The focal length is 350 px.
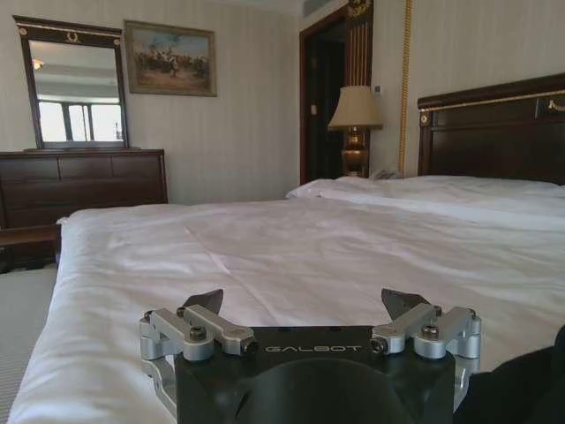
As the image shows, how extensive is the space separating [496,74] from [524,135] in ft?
1.315

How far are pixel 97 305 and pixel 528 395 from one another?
0.570m

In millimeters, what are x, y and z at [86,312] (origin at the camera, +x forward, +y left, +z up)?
(528, 302, -146)

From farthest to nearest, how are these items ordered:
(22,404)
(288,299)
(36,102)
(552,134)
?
(36,102), (552,134), (288,299), (22,404)

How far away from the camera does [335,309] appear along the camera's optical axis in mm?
518

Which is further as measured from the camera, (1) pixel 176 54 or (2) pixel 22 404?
(1) pixel 176 54

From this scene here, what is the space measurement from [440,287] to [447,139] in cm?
189.8

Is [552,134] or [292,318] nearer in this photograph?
[292,318]

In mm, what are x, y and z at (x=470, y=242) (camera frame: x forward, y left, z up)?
(899, -484, -67)

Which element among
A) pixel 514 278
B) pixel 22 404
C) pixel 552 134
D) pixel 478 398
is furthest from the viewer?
pixel 552 134

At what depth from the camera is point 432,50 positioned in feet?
7.579

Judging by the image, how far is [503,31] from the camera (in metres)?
1.899

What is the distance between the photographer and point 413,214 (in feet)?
4.134

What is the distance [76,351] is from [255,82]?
3.566 m

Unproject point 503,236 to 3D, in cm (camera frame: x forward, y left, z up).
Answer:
(91.3, -57.9, -5.2)

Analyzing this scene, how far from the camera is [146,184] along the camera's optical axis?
284.6 cm

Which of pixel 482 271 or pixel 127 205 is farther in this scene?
pixel 127 205

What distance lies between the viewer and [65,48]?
2795 mm

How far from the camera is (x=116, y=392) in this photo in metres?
0.350

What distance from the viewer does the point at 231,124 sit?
358.4cm

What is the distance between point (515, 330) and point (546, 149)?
1.704 m

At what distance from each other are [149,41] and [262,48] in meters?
1.121

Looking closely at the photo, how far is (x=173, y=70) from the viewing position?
10.609 feet
